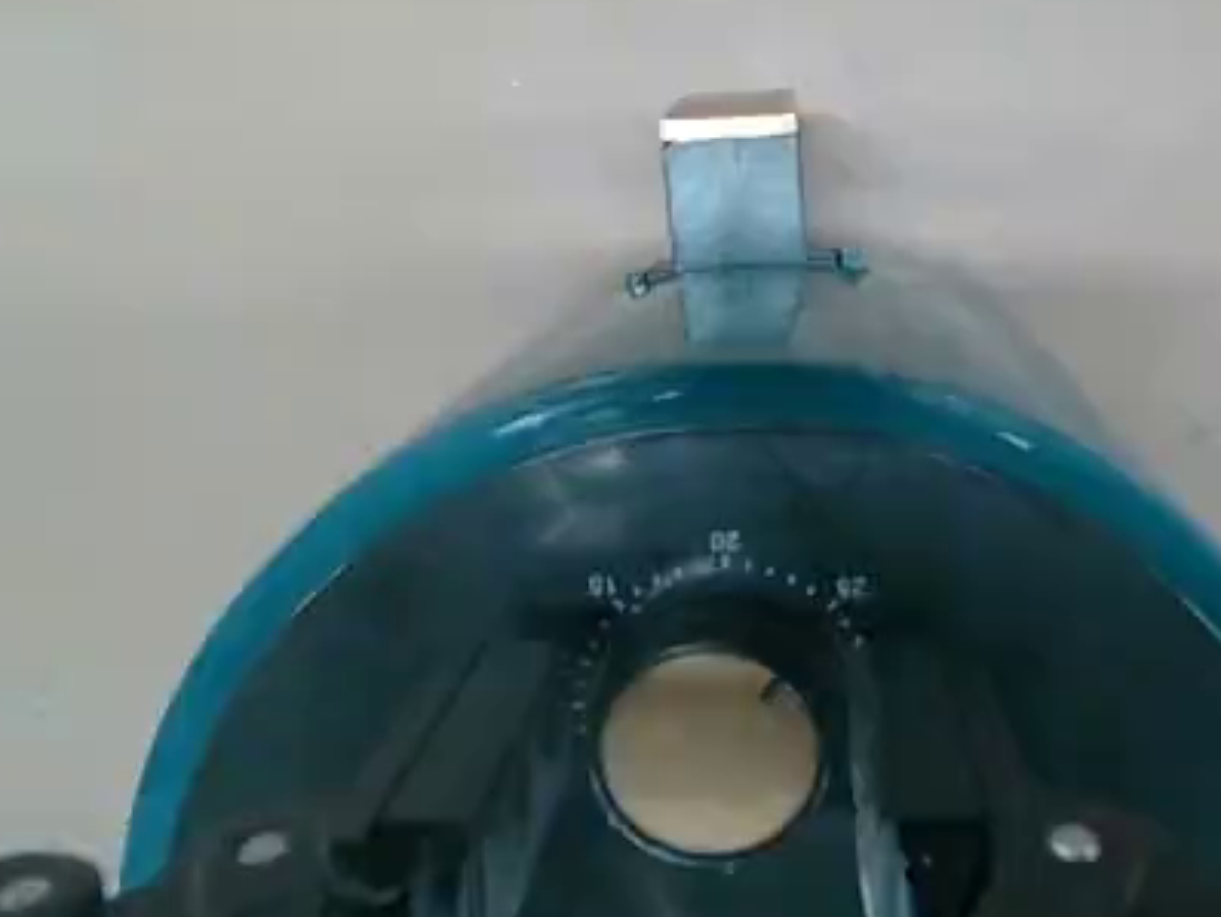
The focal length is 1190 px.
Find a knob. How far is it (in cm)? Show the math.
Pixel: (713, 749)
Edge pixels: (708, 858), (722, 567)
Apparent span = √((722 − 708)² + (858 − 567)²) = 291 px
Real span ≈ 4.1 cm
Distance from the camera = focal length × real span / apparent span = 1190 × 4.1 / 291 = 16.8 cm
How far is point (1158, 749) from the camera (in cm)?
18.5
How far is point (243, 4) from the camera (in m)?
0.43
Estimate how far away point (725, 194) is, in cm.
30.4
